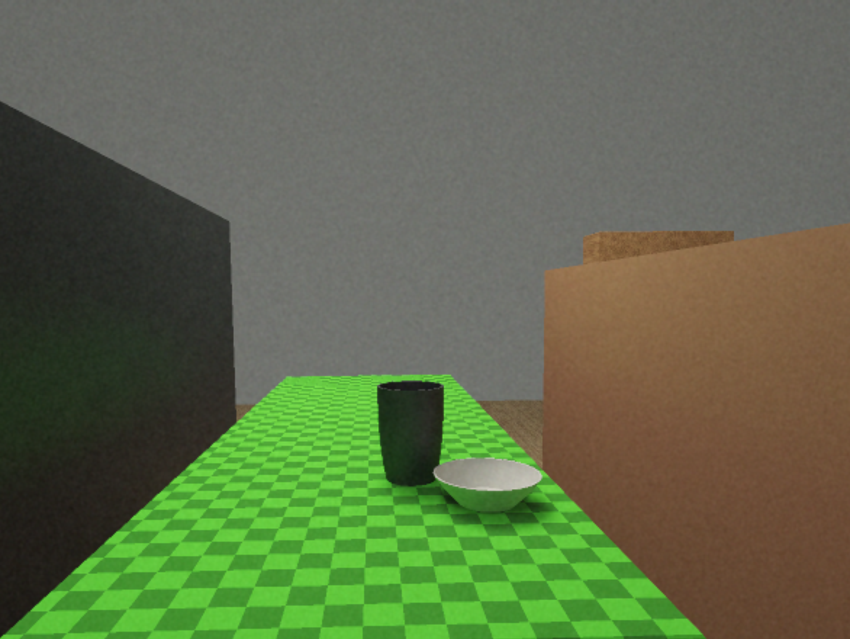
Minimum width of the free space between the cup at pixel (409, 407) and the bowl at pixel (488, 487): 2.4cm
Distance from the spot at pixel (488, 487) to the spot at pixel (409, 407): 14.6cm
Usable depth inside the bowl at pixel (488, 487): 3.2cm
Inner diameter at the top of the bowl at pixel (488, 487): 12.8cm
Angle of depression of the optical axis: 2°
